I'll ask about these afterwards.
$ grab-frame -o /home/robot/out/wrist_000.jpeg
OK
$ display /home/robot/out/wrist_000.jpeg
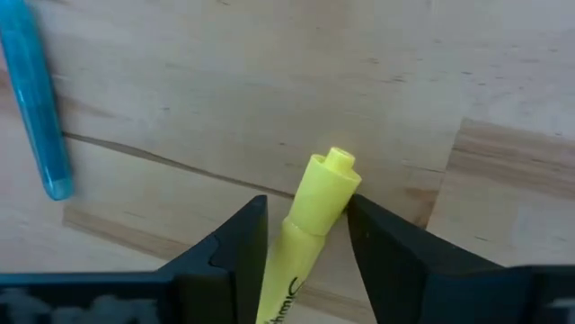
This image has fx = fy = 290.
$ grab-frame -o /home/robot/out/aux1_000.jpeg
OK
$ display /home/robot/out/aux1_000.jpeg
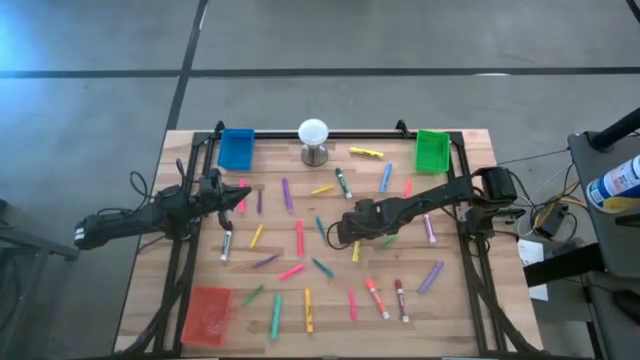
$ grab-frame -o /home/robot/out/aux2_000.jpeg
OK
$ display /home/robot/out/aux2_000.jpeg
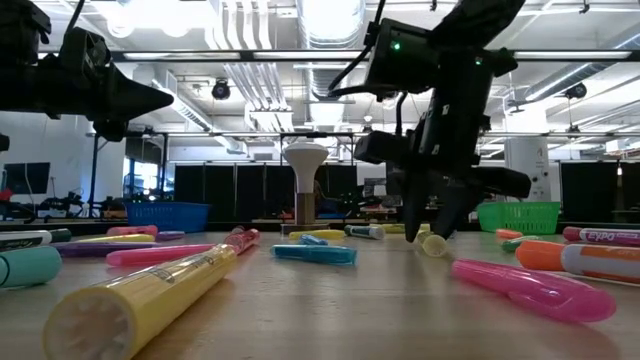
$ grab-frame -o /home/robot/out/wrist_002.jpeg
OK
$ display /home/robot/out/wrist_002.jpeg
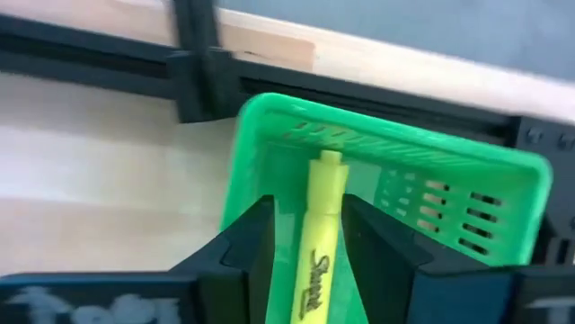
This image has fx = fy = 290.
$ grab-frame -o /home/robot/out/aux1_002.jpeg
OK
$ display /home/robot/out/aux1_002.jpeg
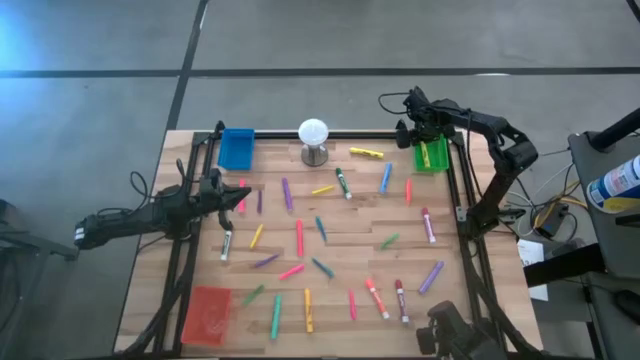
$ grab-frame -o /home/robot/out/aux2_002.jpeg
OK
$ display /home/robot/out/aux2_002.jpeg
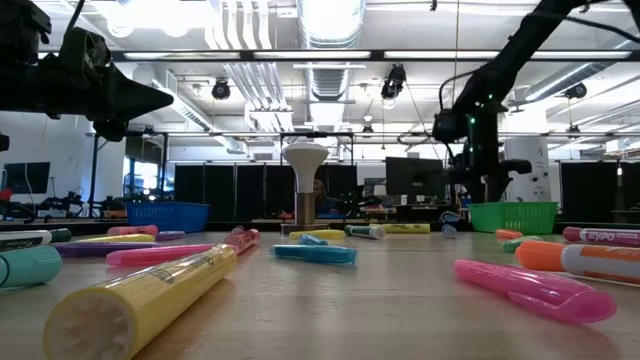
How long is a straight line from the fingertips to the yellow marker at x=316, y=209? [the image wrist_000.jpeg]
about 0.9 cm
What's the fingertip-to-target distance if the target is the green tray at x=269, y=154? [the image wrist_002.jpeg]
about 4.0 cm
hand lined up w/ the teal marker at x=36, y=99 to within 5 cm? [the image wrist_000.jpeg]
no
